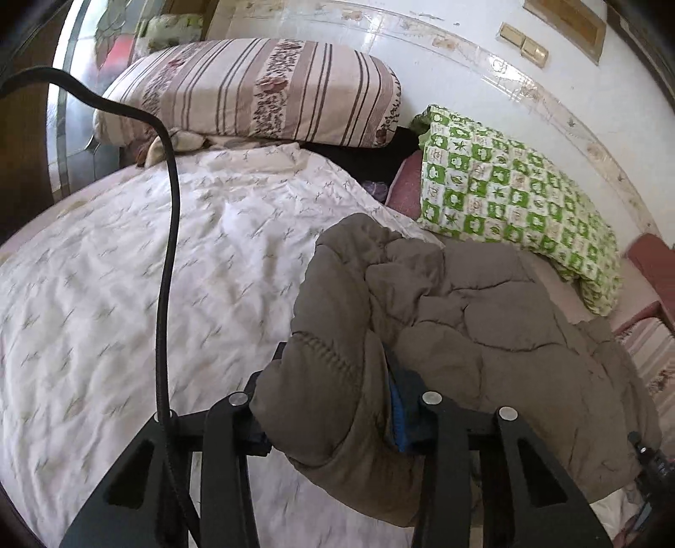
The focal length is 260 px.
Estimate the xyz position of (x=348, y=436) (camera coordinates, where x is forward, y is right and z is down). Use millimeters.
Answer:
(77, 4, 52)

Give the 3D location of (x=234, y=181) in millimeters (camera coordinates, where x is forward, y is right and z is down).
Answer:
(421, -183, -183)

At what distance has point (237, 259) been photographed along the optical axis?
30.6 cm

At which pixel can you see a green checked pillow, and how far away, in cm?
(505, 201), 41.3 cm

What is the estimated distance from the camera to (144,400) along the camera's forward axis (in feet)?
0.486

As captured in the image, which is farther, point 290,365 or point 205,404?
point 205,404

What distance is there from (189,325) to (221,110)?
0.439m

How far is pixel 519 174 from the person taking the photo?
1.296 ft

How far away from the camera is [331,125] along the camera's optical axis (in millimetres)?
460

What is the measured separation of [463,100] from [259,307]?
77.6cm

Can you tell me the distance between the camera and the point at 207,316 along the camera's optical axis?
0.233 m

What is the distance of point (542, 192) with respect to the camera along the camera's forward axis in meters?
0.382

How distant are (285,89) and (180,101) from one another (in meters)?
0.227

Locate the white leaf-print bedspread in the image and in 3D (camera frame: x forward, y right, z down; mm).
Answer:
(126, 274), at (220, -233, -8)

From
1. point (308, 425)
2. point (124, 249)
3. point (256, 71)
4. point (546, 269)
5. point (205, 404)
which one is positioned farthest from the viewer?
point (546, 269)

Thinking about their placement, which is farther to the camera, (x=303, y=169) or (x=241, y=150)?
(x=303, y=169)

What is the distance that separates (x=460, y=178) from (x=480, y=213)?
76mm

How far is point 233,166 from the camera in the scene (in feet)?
1.441

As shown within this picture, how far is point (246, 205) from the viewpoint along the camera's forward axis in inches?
15.38
